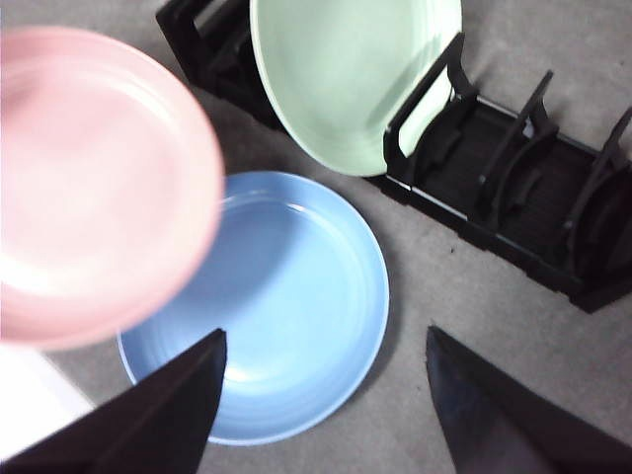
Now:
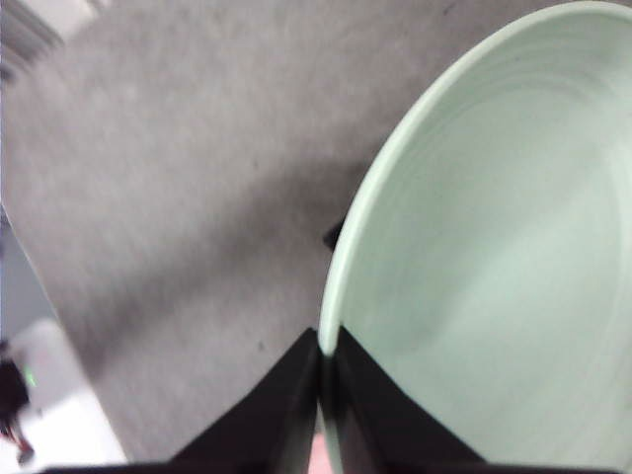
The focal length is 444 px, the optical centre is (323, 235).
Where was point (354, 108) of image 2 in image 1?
out of view
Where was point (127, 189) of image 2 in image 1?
out of view
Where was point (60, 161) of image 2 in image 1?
out of view
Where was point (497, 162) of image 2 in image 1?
out of view
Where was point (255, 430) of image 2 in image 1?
on the gripper
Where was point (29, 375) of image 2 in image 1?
out of view
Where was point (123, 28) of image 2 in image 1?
out of view
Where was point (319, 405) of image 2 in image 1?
on the gripper
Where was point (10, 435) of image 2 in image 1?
out of view
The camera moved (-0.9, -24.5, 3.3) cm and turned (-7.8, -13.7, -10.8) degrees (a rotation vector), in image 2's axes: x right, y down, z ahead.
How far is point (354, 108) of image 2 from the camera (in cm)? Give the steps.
Match in image 1: out of view, so can't triangulate
Depth ≈ 43.0 cm
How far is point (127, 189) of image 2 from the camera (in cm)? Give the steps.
Match in image 1: out of view, so can't triangulate
Depth ≈ 47.2 cm
